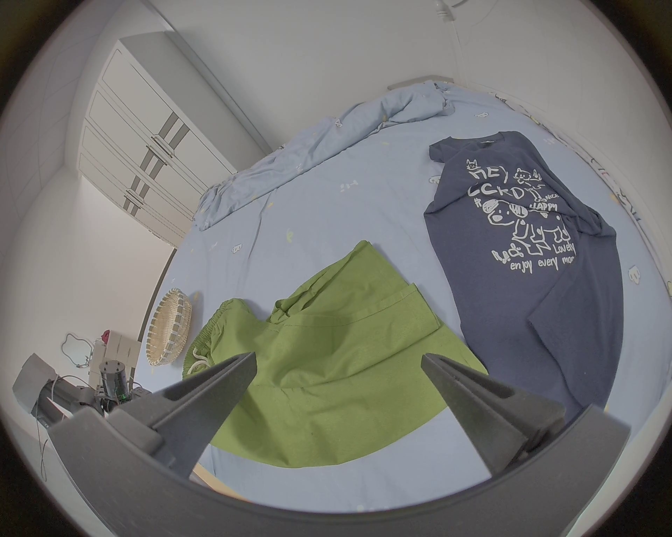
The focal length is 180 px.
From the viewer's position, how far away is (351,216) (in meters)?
0.380

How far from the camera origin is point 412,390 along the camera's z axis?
178 millimetres

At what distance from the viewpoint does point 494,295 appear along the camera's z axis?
0.186 meters

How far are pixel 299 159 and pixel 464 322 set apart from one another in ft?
2.321

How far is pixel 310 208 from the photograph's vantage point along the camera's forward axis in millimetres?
465

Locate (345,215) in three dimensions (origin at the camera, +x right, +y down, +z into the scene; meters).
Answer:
(0.022, -0.116, 0.390)

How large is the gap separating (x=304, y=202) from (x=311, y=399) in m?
0.465

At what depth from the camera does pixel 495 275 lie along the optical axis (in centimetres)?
19.7

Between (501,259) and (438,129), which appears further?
(438,129)

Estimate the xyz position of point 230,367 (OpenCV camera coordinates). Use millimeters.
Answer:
(-48, 45, 69)

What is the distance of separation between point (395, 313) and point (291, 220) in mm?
372

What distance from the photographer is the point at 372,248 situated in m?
0.295

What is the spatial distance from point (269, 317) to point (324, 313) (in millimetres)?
123

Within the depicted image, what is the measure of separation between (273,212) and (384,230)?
38.8cm

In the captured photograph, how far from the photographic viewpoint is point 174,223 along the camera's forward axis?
148.2 centimetres

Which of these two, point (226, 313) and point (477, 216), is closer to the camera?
point (477, 216)

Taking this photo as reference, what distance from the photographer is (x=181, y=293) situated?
459mm

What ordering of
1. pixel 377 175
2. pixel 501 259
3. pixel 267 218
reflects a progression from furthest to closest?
pixel 267 218
pixel 377 175
pixel 501 259

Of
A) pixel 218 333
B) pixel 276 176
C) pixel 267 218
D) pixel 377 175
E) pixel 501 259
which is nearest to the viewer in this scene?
pixel 501 259

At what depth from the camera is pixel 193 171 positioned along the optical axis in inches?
41.78

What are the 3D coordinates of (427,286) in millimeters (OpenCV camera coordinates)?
(130, 25, 240)

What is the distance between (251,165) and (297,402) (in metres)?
1.600

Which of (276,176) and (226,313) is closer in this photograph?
(226,313)
